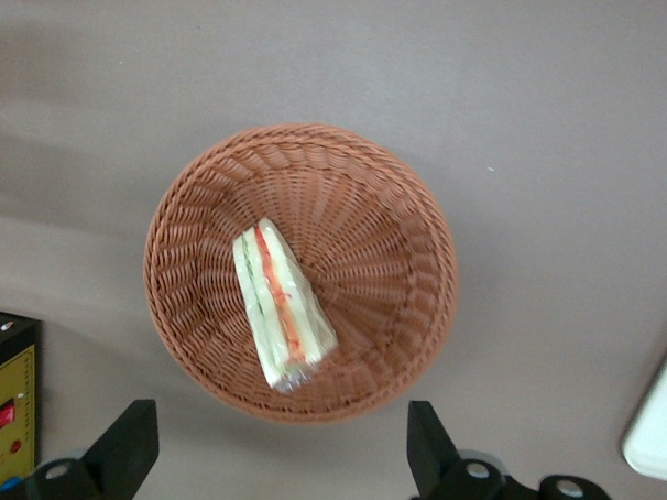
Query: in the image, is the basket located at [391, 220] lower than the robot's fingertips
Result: No.
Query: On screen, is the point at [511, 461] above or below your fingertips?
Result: In the picture, the point at [511, 461] is below the fingertips.
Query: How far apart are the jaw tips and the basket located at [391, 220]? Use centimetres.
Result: The gap from the gripper tips to the basket located at [391, 220] is around 29.1 centimetres.
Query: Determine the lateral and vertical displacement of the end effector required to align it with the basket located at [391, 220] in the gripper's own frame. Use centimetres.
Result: To line the gripper up with the basket located at [391, 220] in its own frame, it should move 8.6 centimetres right and 5.7 centimetres up.
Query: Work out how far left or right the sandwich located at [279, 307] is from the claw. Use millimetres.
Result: The left-right offset of the sandwich located at [279, 307] with respect to the end effector is 20 millimetres left.
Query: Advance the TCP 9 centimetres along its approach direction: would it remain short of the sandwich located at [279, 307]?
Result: Yes.
